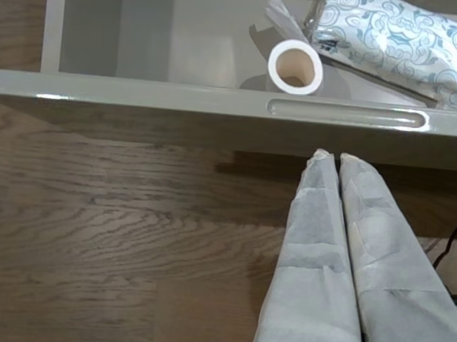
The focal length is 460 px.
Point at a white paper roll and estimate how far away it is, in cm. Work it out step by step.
Position in the image: (292, 65)
Edges: (268, 67), (322, 67)
Apparent span = 322 − 268 = 54 px
Actual span ≈ 5.5 cm
Distance from the camera = focal length × actual span ÷ apparent span = 460 × 5.5 ÷ 54 = 46.9 cm
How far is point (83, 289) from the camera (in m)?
0.913
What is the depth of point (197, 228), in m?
0.938
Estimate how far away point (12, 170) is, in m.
0.913
